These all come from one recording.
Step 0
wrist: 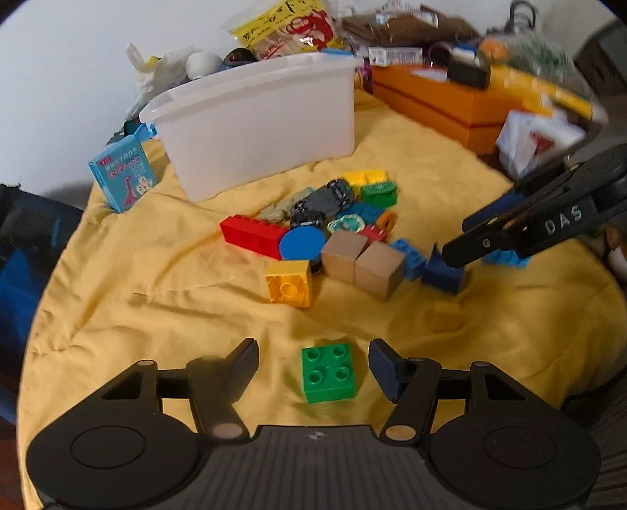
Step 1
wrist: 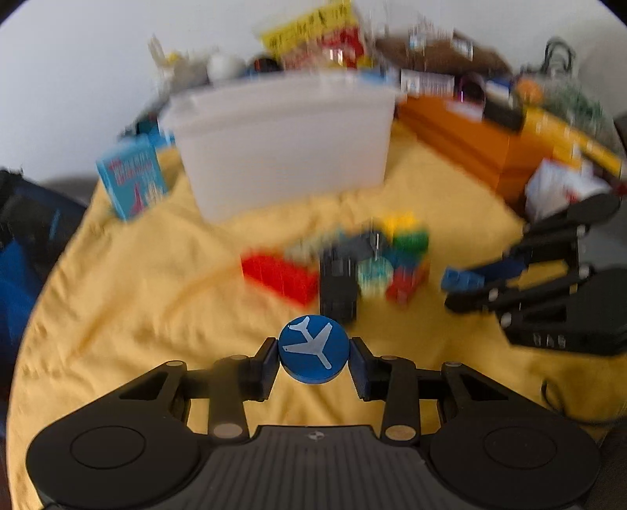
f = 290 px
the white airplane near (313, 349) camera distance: 14.1 centimeters
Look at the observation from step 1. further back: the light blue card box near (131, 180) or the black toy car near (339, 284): the light blue card box
